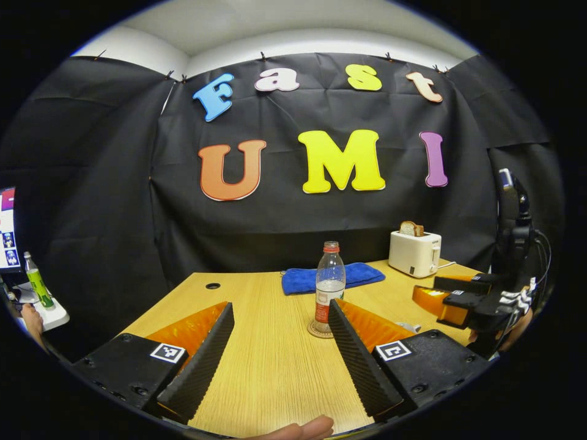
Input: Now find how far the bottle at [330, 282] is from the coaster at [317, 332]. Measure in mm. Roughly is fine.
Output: 131 millimetres.
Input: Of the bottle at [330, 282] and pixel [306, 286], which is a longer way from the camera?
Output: Pixel [306, 286].
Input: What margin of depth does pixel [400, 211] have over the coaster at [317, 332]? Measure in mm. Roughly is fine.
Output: 401 millimetres.
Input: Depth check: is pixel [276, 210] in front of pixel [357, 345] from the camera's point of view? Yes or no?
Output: No.
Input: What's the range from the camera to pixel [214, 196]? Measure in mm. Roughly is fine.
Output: 740 millimetres.
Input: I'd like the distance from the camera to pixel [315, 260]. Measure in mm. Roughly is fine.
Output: 743 millimetres.
